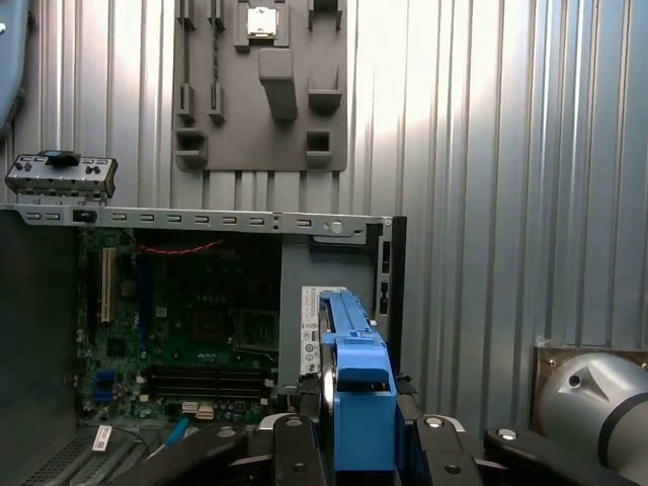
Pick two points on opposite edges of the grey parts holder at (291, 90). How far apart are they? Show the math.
Physical size ≈ 20.2 cm
Edge pixels: (174, 85), (345, 85)
Size in pixels = 345 − 174 = 171 px
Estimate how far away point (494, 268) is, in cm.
50.0
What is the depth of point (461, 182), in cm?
49.9
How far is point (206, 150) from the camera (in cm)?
47.7
